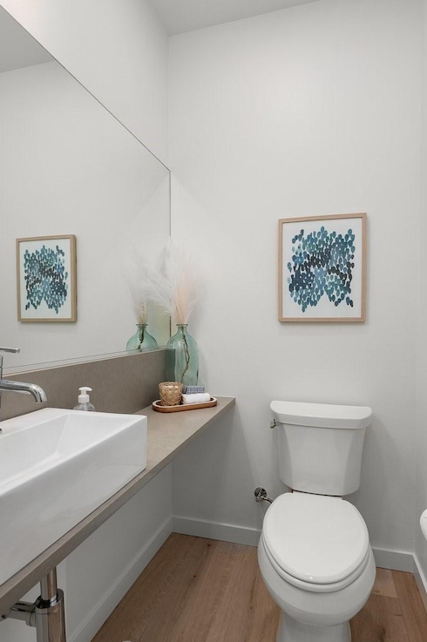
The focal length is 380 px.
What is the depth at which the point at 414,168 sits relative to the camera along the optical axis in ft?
5.31

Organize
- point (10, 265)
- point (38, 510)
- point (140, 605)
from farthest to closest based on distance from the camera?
point (140, 605) → point (10, 265) → point (38, 510)

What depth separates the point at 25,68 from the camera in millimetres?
1176

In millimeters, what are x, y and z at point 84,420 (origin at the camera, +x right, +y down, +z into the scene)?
(-358, 280, 1076)

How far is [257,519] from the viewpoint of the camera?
185cm

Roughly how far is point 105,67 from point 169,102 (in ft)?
1.76

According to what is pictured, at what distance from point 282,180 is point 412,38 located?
778 mm

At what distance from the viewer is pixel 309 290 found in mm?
1742

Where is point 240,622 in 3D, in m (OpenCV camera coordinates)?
(0.10, 1.13, 1.39)

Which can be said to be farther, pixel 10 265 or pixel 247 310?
pixel 247 310

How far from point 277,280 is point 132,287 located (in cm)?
67

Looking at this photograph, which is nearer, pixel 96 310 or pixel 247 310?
pixel 96 310

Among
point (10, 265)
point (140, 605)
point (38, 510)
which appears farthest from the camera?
point (140, 605)

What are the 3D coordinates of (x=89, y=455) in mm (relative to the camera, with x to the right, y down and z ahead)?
(-256, 279, 792)

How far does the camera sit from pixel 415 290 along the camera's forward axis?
1621 mm

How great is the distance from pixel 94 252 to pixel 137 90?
0.82 meters

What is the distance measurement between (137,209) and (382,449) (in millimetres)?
1555

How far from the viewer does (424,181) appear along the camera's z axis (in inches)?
60.3

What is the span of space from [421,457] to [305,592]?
83 centimetres

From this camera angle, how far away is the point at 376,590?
1525 millimetres

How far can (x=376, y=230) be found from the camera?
1668mm

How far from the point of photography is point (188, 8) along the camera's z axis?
1.85m

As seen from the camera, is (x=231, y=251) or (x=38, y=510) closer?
(x=38, y=510)
